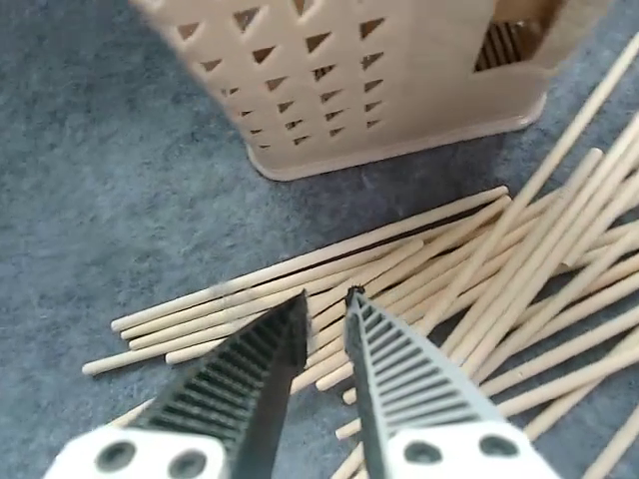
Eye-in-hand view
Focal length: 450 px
- From the camera, how far is the spot at pixel (284, 48) in centimetres? A rough figure will do.
= 13
- Is the spot at pixel (430, 188) more than 10 cm from where the picture was taken?
= Yes.
- what's the real distance the spot at pixel (193, 345) to the spot at pixel (209, 168)
Report lengths in centimetres. A rough figure will do.
= 9
- Using depth, how far is the spot at pixel (248, 192) from the spot at pixel (430, 188) in centimetres? A rough figure will do.
= 9
- What depth does the camera see the spot at pixel (193, 345) at in centimetres? A rough figure will do.
= 20
- The spot at pixel (563, 236) further away than the spot at pixel (248, 192)?
= No.
- What's the camera's distance to the spot at pixel (209, 168) in centimetres? A rough figure will do.
= 23
